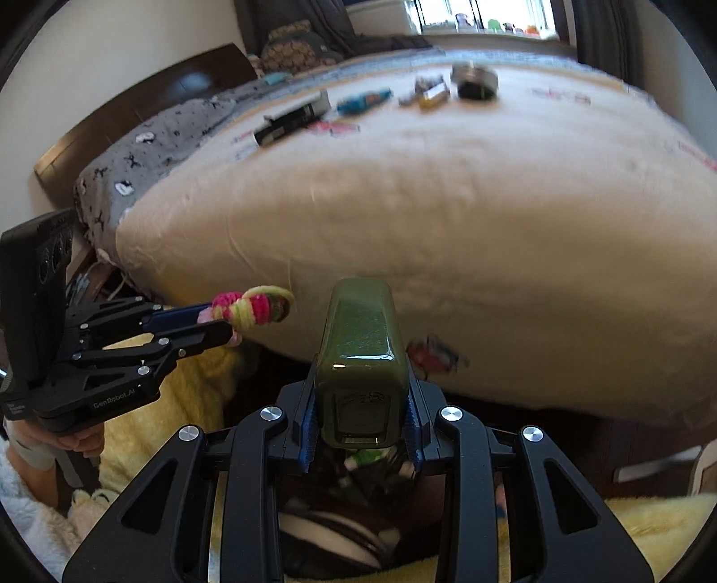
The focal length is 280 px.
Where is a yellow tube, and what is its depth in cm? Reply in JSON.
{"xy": [432, 96], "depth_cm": 26.3}
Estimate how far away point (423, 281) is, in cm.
17.1
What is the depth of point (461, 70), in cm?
24.6
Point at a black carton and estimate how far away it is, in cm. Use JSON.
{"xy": [291, 123], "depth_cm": 31.8}
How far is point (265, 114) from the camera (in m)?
0.598
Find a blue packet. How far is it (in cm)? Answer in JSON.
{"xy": [363, 101], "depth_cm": 30.6}
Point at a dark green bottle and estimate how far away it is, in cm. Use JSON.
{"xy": [362, 354], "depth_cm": 8.8}
